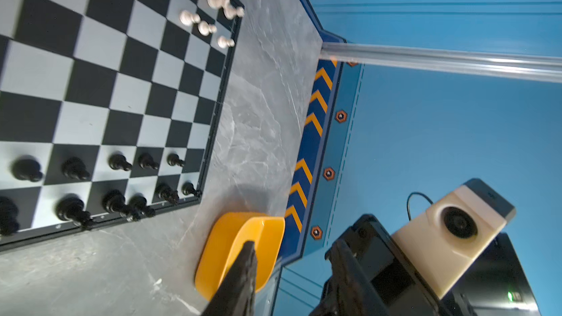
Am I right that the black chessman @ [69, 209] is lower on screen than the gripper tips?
No.
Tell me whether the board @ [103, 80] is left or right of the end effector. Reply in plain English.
Looks like left.
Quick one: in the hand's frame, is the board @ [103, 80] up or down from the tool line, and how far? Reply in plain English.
Just 2.4 cm up.
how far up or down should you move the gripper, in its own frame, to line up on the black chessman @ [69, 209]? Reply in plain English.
It's 7.2 cm down in the gripper's frame.
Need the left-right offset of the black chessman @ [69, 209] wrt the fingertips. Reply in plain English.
Probably 20.7 cm left.
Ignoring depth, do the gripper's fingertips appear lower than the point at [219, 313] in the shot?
No.
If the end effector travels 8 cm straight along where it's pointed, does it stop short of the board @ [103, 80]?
yes
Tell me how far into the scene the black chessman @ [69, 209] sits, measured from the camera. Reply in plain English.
Roughly 20.9 cm.
